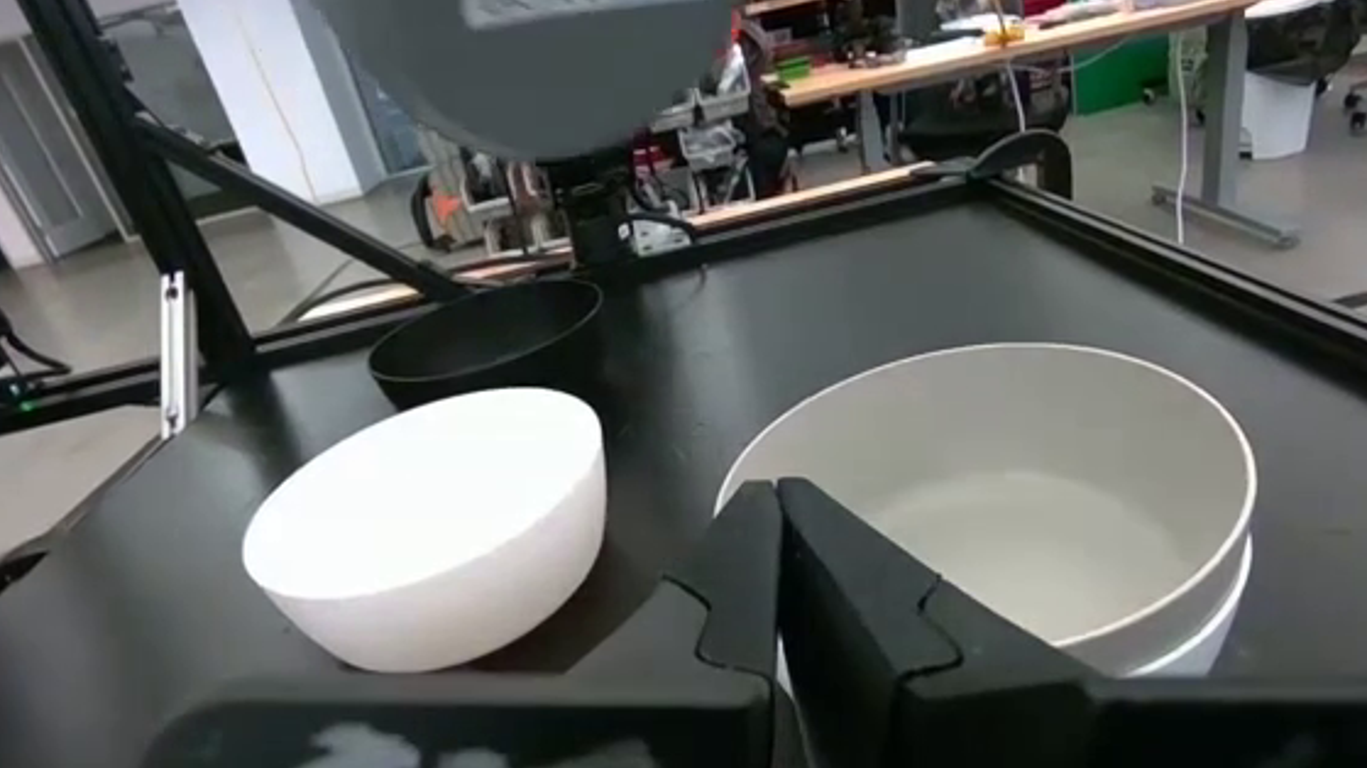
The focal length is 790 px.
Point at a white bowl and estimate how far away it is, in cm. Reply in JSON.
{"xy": [424, 541], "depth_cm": 39.0}
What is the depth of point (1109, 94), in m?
4.172
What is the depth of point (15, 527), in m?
2.444
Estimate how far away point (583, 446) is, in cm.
37.3
